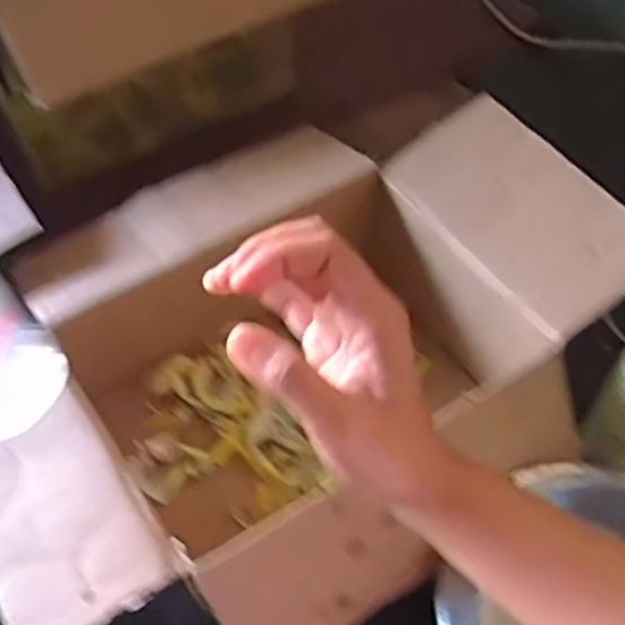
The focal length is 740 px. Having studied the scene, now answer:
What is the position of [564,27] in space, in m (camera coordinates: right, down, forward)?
(0.427, -0.478, 1.373)

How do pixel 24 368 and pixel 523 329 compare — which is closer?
pixel 24 368

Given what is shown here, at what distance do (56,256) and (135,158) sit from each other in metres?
0.280

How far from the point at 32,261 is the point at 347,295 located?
1.521ft

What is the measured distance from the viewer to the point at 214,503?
0.628 meters

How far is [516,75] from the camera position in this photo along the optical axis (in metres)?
1.121

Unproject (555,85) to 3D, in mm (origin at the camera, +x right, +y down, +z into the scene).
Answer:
(330, -305, 1089)

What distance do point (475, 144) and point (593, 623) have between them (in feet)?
1.565

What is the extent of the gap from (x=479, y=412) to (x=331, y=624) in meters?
0.220

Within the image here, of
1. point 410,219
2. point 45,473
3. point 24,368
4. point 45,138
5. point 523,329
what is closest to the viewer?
point 24,368

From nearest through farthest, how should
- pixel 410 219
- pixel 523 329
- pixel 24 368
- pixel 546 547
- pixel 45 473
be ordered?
pixel 24 368, pixel 546 547, pixel 45 473, pixel 523 329, pixel 410 219

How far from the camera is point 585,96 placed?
1066 millimetres

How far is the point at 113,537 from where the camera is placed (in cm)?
49.2

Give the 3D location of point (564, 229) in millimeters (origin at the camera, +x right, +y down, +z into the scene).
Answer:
(208, -66, 643)

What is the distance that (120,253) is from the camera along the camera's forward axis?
652 millimetres

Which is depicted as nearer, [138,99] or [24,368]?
[24,368]

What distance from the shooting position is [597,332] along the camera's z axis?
0.746 meters

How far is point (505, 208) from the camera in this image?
67.6 cm

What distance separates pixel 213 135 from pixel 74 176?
0.178 m

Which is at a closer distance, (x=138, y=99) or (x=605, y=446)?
(x=605, y=446)

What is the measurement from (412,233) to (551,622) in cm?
43.7

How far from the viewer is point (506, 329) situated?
629mm

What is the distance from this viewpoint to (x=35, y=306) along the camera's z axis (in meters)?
0.610
